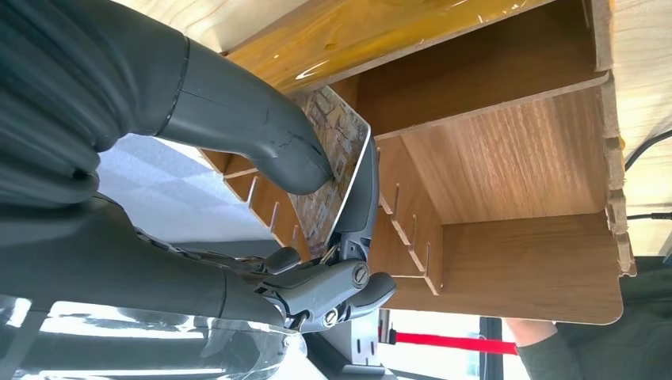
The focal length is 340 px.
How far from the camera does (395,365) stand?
351.0cm

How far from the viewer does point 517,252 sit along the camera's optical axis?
10.01 inches

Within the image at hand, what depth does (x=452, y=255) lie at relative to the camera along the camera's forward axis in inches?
10.81

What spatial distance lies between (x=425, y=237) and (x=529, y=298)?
0.270 feet

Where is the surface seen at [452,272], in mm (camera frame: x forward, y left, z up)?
(269, -92, -62)

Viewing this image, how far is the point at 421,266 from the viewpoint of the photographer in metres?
0.234

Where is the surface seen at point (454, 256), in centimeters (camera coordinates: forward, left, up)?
(27.4, -9.6, -5.0)

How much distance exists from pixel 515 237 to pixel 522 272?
2.9 centimetres

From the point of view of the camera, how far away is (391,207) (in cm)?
20.6

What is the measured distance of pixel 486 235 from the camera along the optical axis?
10.66 inches

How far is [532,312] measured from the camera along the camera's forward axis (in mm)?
229

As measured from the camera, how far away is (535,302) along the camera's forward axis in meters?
0.232

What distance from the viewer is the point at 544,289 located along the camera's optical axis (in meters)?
0.234

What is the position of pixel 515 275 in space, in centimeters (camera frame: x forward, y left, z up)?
(24.7, -13.1, -5.9)
